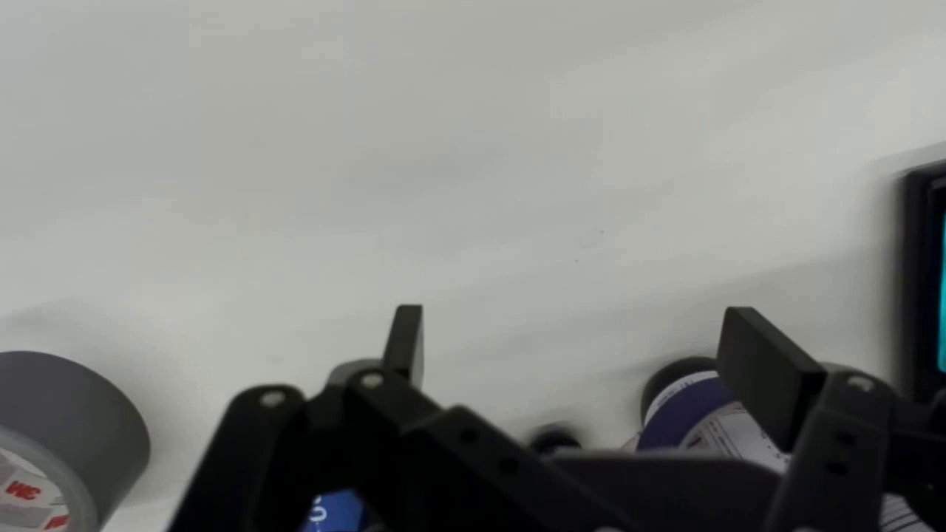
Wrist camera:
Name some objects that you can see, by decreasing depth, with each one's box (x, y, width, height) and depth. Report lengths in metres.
- small black round object: [528, 425, 54, 30]; 0.291 m
- small black round object: [640, 356, 77, 67]; 0.273 m
- gray duct tape roll: [0, 352, 150, 180]; 0.250 m

